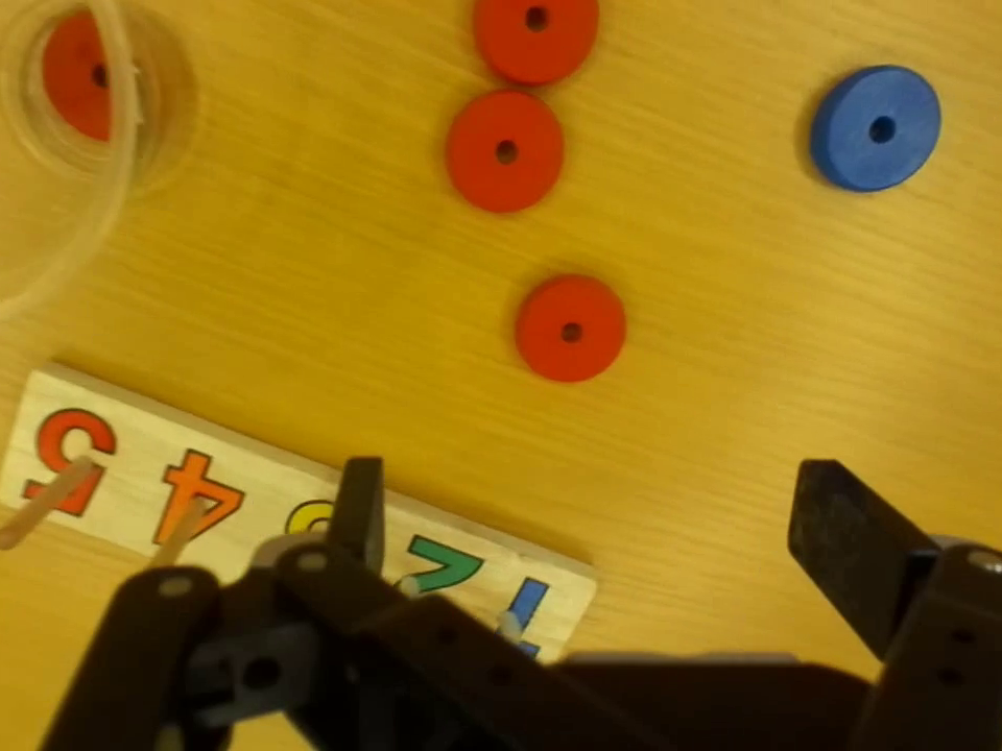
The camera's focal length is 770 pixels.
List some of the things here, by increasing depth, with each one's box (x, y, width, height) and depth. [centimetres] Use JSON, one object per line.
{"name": "red wooden disc", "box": [42, 10, 69, 131], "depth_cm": 22.6}
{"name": "blue wooden disc", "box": [810, 66, 131, 126], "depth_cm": 24.2}
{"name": "red wooden disc", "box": [446, 91, 118, 122], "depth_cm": 24.3}
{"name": "red wooden disc", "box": [516, 275, 110, 107], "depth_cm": 26.3}

